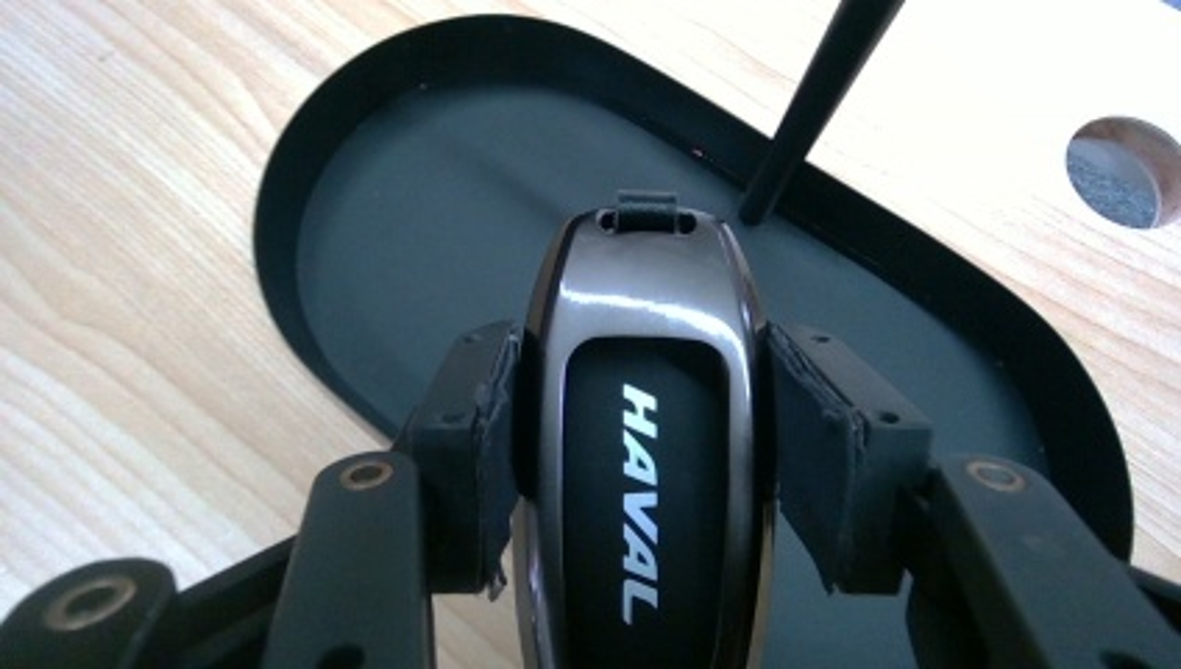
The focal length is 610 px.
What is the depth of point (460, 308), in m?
0.223
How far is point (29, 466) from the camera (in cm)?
20.9
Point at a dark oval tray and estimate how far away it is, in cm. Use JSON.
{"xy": [477, 132], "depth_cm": 24.1}
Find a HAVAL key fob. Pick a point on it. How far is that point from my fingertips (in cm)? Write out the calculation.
Where the fingertips would meet: at (636, 380), depth ≈ 11.2 cm
HAVAL key fob: at (642, 525), depth ≈ 8.8 cm
Forward = object depth - fingertip depth = 8.8 - 11.2 = -2.4 cm
Right of the fingertips ≈ -0.1 cm
Down from the fingertips ≈ 1.9 cm
Distance = √(forward² + right² + down²) = √((-2.4)² + (-0.1)² + 1.9²) = 3.1 cm
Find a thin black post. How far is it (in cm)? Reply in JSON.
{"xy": [806, 118], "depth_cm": 16.8}
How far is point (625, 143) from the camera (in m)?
0.240
